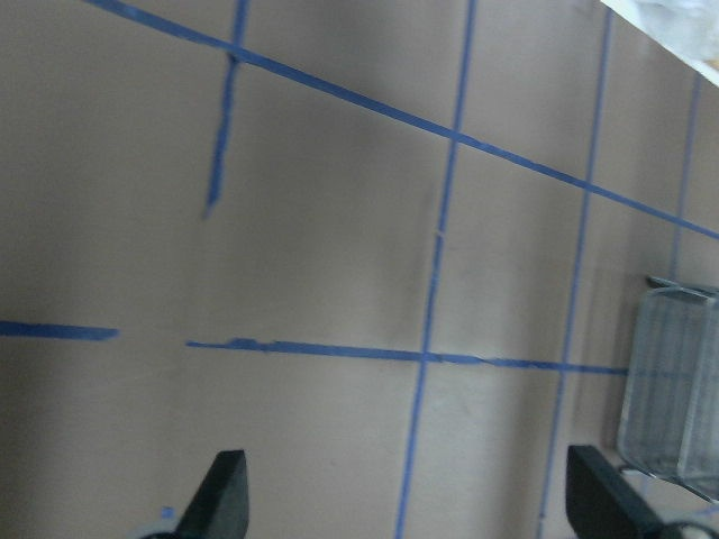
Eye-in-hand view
| the spot at pixel (589, 511)-the spot at pixel (461, 428) closer to camera | spot at pixel (589, 511) |
| depth reading for the spot at pixel (340, 137) (cm) | 51 |
| nearer the camera, the spot at pixel (391, 175) or the spot at pixel (161, 483) | spot at pixel (161, 483) |
| the spot at pixel (435, 62) depth value (cm) | 56 |
